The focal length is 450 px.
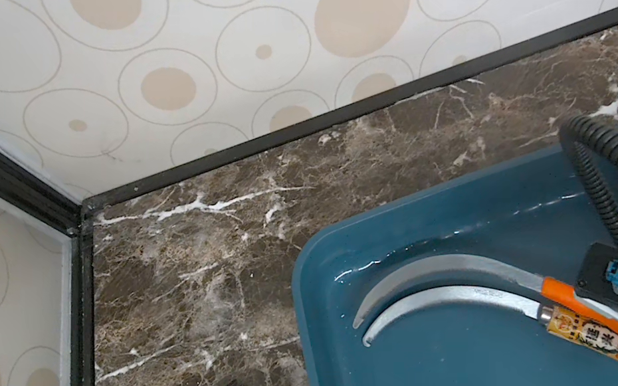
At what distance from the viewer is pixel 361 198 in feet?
1.624

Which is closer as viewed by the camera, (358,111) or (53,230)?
(358,111)

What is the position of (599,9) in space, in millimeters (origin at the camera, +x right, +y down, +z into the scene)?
(353, -207, 548)

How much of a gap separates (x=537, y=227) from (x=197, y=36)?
1.241 feet

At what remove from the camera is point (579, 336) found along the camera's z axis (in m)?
0.365

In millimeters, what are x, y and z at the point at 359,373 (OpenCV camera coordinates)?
(48, 159, 411)

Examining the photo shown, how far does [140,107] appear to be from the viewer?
0.512 metres

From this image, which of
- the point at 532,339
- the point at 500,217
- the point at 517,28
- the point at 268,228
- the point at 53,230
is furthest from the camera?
the point at 53,230

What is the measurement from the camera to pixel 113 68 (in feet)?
1.518

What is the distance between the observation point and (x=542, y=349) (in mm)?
383

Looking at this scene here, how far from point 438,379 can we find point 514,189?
17.8 centimetres

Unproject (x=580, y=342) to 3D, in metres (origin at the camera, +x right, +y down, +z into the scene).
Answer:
(0.228, 0.118, 0.367)

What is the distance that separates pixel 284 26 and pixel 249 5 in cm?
4.4

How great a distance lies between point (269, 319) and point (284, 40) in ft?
0.910

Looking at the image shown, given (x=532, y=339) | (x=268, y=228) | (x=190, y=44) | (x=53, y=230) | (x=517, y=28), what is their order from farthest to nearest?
(x=53, y=230) → (x=517, y=28) → (x=268, y=228) → (x=190, y=44) → (x=532, y=339)

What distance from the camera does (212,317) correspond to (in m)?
0.471

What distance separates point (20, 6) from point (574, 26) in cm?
58.9

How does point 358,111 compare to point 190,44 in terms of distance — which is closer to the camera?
point 190,44

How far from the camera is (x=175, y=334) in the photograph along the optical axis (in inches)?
18.59

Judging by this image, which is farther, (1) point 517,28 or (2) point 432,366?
(1) point 517,28

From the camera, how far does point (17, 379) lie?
1.533 ft

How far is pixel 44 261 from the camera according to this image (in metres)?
0.565

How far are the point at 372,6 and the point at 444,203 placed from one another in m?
0.213
